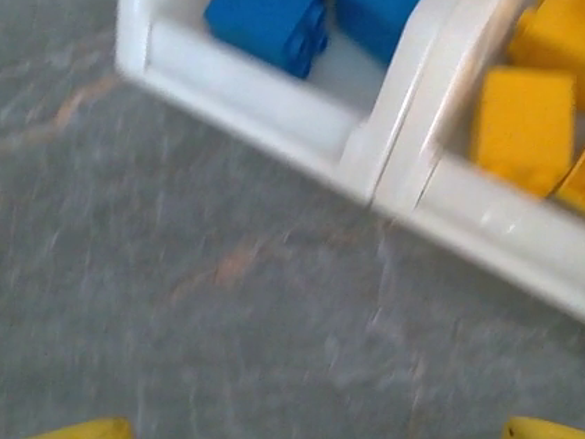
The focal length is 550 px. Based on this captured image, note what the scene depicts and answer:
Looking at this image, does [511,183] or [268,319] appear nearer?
[511,183]

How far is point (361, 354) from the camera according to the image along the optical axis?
0.684ft

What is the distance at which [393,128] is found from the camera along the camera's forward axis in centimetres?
17.8

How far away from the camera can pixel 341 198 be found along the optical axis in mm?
230

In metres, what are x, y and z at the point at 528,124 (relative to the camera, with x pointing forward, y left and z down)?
(0.193, -0.085, -0.034)

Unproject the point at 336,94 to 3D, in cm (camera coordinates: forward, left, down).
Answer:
(24.2, -2.0, -5.5)

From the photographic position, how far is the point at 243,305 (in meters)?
0.221

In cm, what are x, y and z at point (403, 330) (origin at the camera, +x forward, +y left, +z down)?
(20.9, -4.3, 4.4)

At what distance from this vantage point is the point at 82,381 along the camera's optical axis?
0.219m

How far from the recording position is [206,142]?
0.247 m

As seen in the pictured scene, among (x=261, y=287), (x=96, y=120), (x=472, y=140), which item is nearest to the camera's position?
(x=472, y=140)

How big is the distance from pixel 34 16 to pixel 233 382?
211 millimetres

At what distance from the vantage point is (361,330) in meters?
0.211

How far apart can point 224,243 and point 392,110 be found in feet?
0.306

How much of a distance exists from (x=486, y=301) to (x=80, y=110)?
201mm

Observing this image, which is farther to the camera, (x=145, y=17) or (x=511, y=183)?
(x=145, y=17)

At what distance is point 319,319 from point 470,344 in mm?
59

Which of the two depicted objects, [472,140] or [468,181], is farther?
[472,140]

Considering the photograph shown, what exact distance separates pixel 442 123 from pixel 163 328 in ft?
0.440

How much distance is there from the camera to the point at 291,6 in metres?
0.224

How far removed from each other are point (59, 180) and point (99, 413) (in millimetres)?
105

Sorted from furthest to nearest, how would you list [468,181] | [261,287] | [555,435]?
[261,287], [468,181], [555,435]

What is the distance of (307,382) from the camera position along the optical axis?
20.8 centimetres
